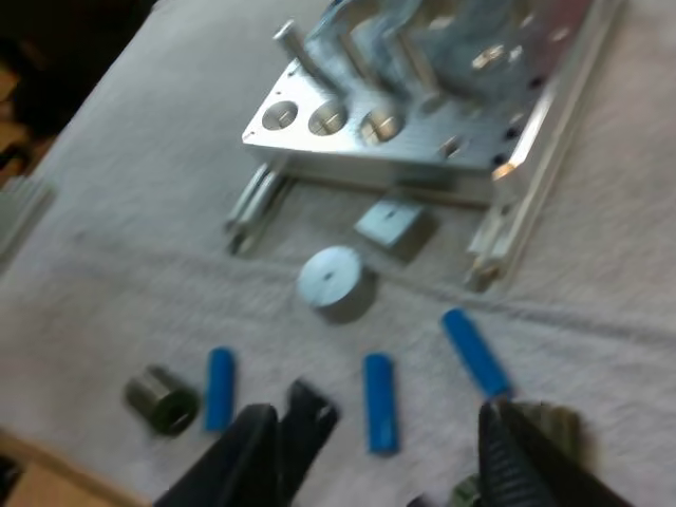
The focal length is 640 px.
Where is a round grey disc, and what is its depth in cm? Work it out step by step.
Pixel: (336, 284)
Opposite edges: (312, 258), (365, 311)
Apparent span = √((365 - 312)² + (311 - 258)²) = 75 px
Real span ≈ 5.6 cm
Depth = focal length × real span / apparent span = 640 × 5.6 / 75 = 47.8 cm
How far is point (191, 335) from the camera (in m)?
0.526
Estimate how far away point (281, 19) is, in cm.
73.5
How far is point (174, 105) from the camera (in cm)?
73.3
